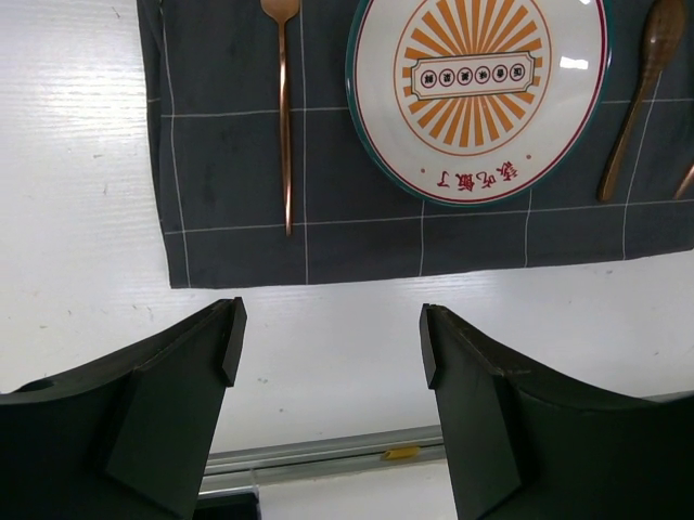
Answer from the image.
Along the approach vector, what's the offset from the TCP to the plate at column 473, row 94?
approx. 226 millimeters
Is the plate sitting left or right of the fingertips?
right
Is the wooden spoon at column 666, row 21 to the gripper's left or to its right?
right
